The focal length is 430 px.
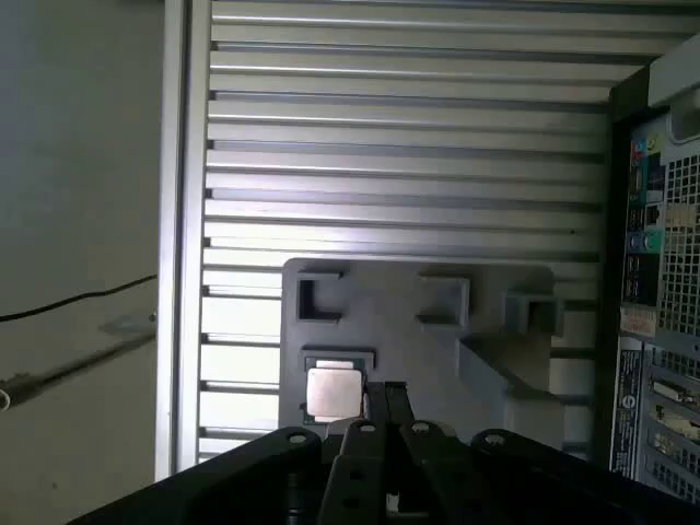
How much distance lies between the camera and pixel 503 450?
10.5 cm

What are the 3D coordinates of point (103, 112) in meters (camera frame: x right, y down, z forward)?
(-0.698, -0.439, 1.205)

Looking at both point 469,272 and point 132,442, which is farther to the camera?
point 132,442

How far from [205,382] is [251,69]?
260 millimetres

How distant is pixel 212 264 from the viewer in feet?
1.17

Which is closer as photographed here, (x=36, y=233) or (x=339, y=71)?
(x=339, y=71)

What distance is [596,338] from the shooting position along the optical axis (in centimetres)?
35.1

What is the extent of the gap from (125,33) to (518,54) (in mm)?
1244

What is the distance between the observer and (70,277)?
1.22 metres

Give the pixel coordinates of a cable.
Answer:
[81, 296]

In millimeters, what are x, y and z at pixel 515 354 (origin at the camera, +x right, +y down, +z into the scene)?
(133, 70, 347)

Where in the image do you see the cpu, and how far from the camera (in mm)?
(330,392), 335 mm

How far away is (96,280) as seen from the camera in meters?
1.22

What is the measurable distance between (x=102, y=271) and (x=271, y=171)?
1080mm

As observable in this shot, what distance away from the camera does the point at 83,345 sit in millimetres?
1222

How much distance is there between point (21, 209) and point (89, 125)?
1.012 ft

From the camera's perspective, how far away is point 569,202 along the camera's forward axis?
348mm

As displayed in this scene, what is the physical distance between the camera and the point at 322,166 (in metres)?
0.35
